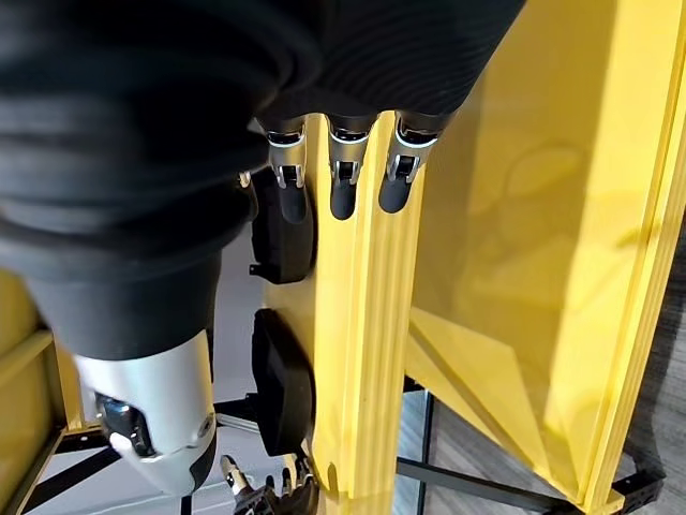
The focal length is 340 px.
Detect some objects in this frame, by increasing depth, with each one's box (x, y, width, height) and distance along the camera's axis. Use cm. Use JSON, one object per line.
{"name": "black plastic part", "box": [190, 432, 27, 59], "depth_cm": 9.7}
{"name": "black plastic part", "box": [378, 175, 34, 39], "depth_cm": 15.0}
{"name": "black plastic part", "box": [330, 179, 27, 41], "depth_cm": 15.8}
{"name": "yellow plastic bin", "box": [406, 0, 280, 513], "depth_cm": 44.4}
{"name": "black plastic part", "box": [612, 471, 54, 44], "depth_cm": 48.2}

